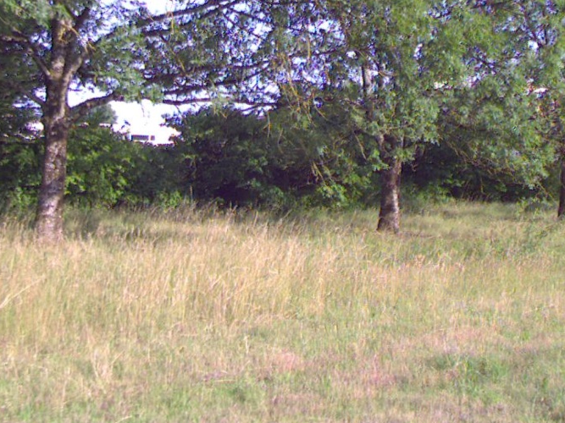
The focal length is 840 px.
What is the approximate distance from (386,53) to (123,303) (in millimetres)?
8738

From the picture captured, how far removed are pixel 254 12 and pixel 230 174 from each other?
1055 cm

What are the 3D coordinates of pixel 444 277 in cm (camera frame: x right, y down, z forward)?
(224, 88, 1194)

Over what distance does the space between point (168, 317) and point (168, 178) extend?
61.3 ft

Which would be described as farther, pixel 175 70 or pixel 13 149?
pixel 13 149

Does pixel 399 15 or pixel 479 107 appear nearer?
pixel 399 15

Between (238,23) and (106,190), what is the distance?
11.3 m

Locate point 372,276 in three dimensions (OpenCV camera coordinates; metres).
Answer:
(1.18, 0.83, 11.33)

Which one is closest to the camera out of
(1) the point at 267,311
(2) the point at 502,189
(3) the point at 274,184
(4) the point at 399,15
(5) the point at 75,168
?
(1) the point at 267,311

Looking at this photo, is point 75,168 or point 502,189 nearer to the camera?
point 75,168

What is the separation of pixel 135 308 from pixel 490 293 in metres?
5.54

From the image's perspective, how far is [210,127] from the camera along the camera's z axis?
1071 inches

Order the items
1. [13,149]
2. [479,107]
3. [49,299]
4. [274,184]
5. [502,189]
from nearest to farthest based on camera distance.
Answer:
[49,299], [479,107], [13,149], [274,184], [502,189]

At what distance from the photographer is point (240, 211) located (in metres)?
26.1

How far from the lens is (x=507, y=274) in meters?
12.7

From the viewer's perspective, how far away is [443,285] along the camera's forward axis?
470 inches

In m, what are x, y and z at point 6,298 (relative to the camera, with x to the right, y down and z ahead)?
(-2.63, 0.79, 7.88)

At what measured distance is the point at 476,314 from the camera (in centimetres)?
967

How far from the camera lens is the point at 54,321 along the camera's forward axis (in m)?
8.31

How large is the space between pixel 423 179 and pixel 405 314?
27779 millimetres

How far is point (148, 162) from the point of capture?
27548 millimetres

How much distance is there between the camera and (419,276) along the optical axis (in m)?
11.8

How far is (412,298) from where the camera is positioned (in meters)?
11.2
